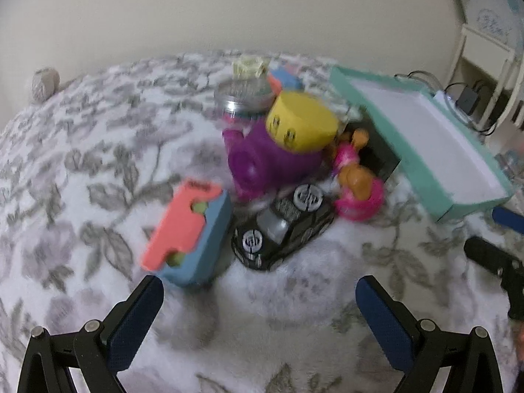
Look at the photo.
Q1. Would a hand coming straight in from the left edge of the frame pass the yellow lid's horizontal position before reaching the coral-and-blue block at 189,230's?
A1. no

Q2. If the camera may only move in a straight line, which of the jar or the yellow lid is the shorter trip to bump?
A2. the yellow lid

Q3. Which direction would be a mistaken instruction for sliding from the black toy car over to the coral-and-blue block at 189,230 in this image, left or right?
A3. right

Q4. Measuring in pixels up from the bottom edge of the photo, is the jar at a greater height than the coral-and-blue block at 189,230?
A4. yes

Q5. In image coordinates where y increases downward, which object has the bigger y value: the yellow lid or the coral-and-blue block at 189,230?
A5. the coral-and-blue block

